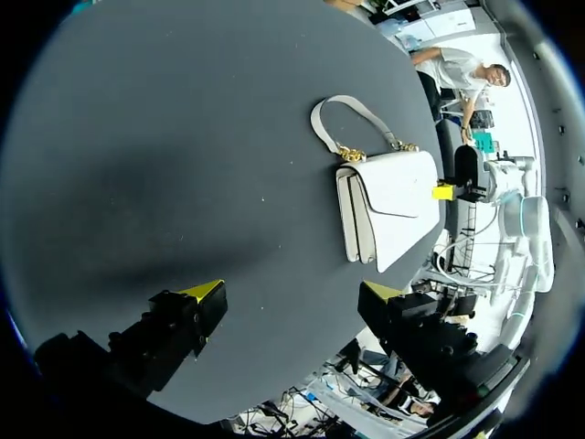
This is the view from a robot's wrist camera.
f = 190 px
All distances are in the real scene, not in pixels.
How far apart, point to point, are the spot at pixel <187, 172> and the spot at pixel <385, 150>? Use a full sentence. Measured point to point, the spot at pixel <187, 172> and the spot at pixel <385, 150> are 30.8 centimeters apart.
Of the two, the spot at pixel <365, 122> and the spot at pixel <453, 208>, which one is farther back? Use a full sentence. Of the spot at pixel <365, 122> and the spot at pixel <453, 208>, the more remote from the camera is the spot at pixel <453, 208>.
Determine whether the spot at pixel <187, 172> is positioned farther from the camera than the spot at pixel <385, 150>. True or false? False
What's the spatial distance between the spot at pixel <272, 195> and the spot at pixel <365, 122>? Reply in plain English. Straight-line distance, the spot at pixel <272, 195> to the spot at pixel <365, 122>: 20.3 centimeters.
Less than 23 centimeters between the lens and the spot at pixel <231, 317>? True or false? True
distance camera the spot at pixel <272, 195>
Use a full sentence. The scene depth at the spot at pixel <272, 195> is 19.3 centimeters.
Now find how far the spot at pixel <206, 352> is from the spot at pixel <453, 208>. Use a full sentence. A string stretched from the spot at pixel <453, 208> to the spot at pixel <206, 352> would measure 123.3 centimeters.
Give me the range from the camera to the spot at pixel <206, 352>. Use a full sentence. In this image, the depth of the spot at pixel <206, 352> is roughly 16.0 centimeters.
